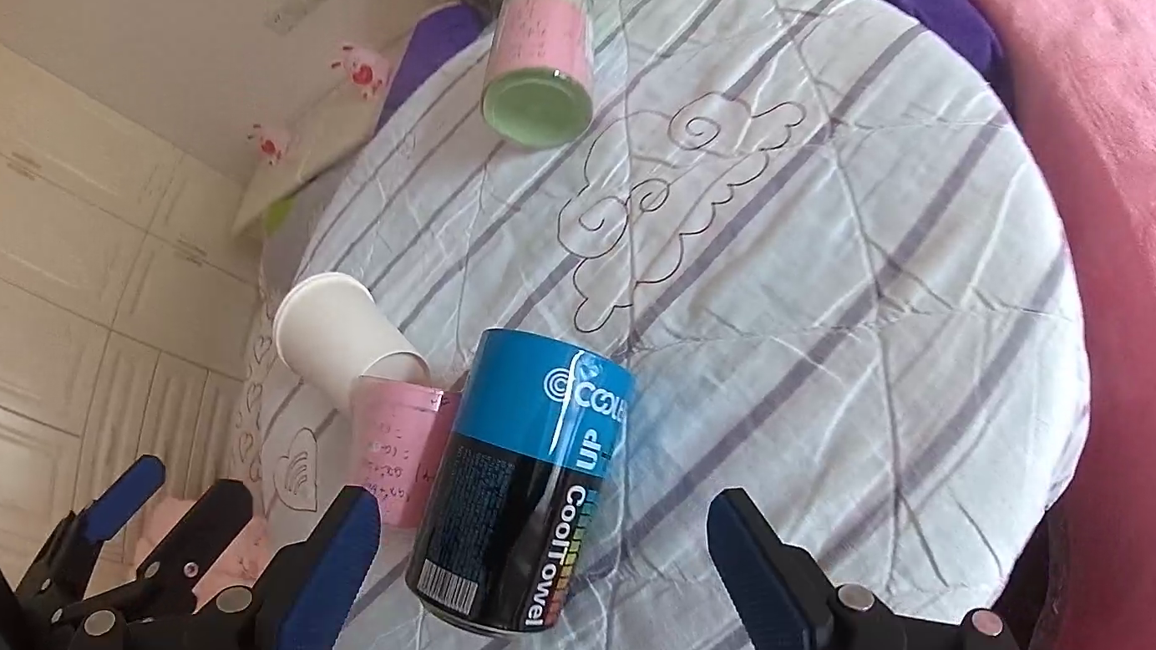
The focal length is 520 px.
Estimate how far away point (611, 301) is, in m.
0.246
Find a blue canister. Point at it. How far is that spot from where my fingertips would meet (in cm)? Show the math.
Where the fingertips would meet: pixel (545, 505), depth ≈ 12.9 cm
Blue canister: pixel (539, 432), depth ≈ 18.0 cm
Ahead = object depth - fingertip depth = 18.0 - 12.9 = 5.1 cm
Right of the fingertips ≈ -0.2 cm
Down from the fingertips ≈ -1.2 cm
Straight-line distance = √(ahead² + right² + down²) = √(5.1² + (-0.2)² + (-1.2)²) = 5.2 cm
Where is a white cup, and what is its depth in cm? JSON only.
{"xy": [330, 330], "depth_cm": 27.9}
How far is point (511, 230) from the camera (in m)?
0.304
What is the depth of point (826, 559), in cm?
15.3
